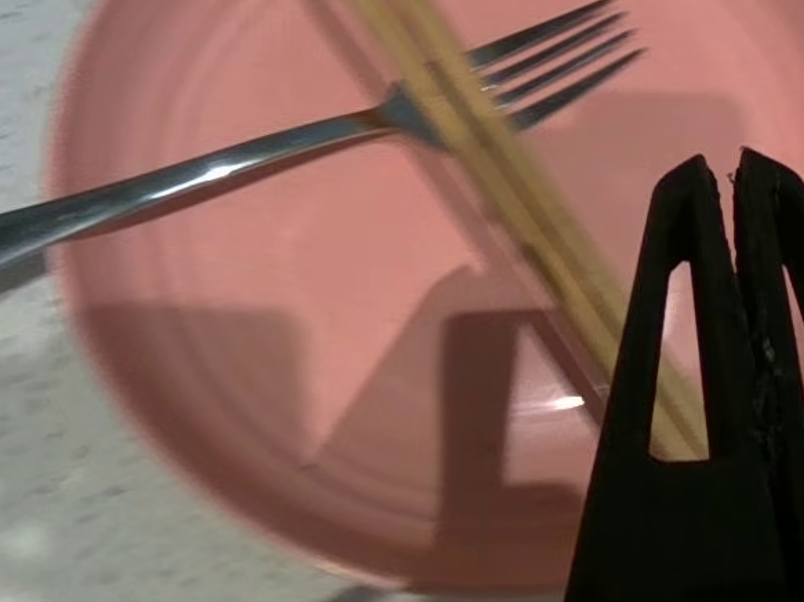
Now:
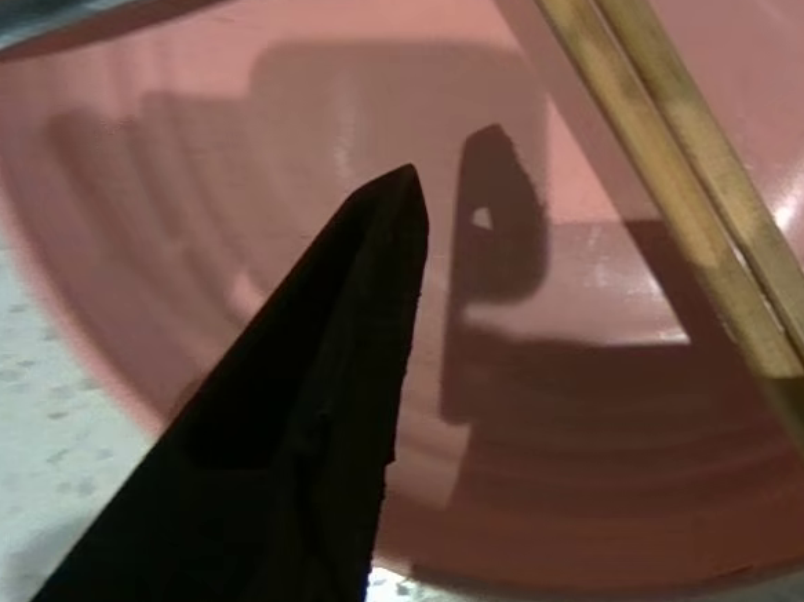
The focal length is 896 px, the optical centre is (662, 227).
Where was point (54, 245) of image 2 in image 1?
[126, 367]
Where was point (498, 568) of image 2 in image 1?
[468, 577]
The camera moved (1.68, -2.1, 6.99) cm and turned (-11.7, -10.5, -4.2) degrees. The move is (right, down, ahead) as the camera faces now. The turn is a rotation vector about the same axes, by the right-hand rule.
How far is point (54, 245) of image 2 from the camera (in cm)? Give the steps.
Match in image 1: (126, 367)
Lens distortion: small
Corrected for the turn = (126, 367) rotated by (11.7, 10.5, 4.2) degrees = (330, 148)
Parallax in x = 330 − 54 = 276 px
Pixels from centre = 330 − 662 = -332 px
Depth = (focal length × move right − pixels from centre × move ahead) / parallax = (896 × 1.68 − (-332) × 6.99) / 276 = (1505.28 − (-2320.68)) / 276 = 3825.96 / 276 = 13.9 cm
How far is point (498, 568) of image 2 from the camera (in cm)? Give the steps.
Match in image 1: (468, 577)
Lens distortion: small
Corrected for the turn = (468, 577) rotated by (11.7, 10.5, 4.2) degrees = (625, 365)
Parallax in y = 365 − 568 = -203 px
Pixels from centre = 365 − 227 = 138 px
Depth = (focal length × move down − pixels from centre × move ahead) / parallax = (896 × (-2.1) − 138 × 6.99) / (-203) = (-1881.6 − 964.62) / (-203) = -2846.22 / (-203) = 14.0 cm
